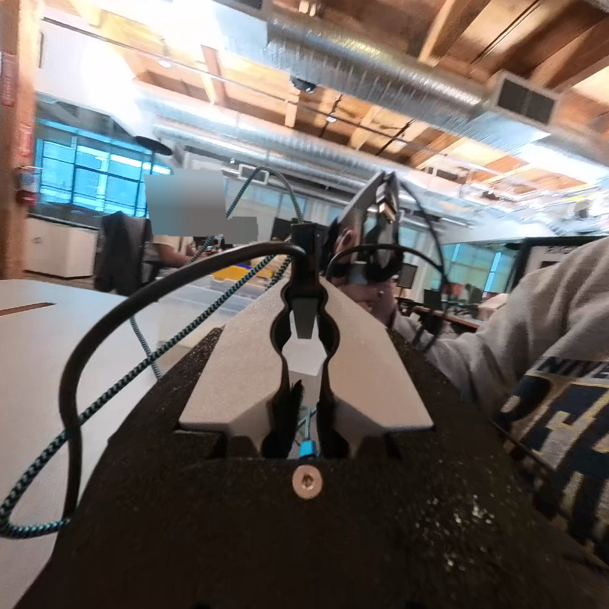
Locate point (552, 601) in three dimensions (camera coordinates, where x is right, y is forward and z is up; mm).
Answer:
(37, 38, -44)

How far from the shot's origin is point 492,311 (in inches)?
90.57

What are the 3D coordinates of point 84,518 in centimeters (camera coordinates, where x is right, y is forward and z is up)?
(-4.1, 4.8, -4.0)

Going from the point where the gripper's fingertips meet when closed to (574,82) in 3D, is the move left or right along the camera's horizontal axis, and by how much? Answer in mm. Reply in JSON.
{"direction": "right", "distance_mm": 2492}

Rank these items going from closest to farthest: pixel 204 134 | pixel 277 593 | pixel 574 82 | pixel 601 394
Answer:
1. pixel 277 593
2. pixel 601 394
3. pixel 574 82
4. pixel 204 134

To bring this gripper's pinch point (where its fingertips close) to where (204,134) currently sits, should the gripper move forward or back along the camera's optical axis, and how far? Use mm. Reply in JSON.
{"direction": "forward", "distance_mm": 4626}

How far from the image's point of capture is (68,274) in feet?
11.581

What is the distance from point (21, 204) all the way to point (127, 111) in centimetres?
242.6

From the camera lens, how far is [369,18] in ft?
8.445

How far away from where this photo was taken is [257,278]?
1252 millimetres

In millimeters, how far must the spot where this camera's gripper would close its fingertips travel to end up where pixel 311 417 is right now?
199

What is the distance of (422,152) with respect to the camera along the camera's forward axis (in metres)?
4.614

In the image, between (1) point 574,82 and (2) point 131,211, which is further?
(2) point 131,211

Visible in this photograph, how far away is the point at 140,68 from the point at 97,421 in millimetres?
5905

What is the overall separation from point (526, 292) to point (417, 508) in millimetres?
439

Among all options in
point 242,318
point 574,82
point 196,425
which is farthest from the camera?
point 574,82

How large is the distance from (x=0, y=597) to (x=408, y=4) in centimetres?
385.7

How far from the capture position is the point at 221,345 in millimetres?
87

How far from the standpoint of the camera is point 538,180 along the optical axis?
4.119m

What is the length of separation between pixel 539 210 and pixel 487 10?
11.255ft

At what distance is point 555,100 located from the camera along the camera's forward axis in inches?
91.98

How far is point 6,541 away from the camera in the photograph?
12.7 centimetres

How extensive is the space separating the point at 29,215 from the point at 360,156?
496.8 cm

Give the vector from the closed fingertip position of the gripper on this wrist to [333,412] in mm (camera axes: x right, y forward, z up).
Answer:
(8, -81, -45)

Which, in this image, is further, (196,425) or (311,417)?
(311,417)

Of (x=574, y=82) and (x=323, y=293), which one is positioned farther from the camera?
(x=574, y=82)

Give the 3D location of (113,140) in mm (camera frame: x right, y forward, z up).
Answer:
(-3298, 4417, 2843)
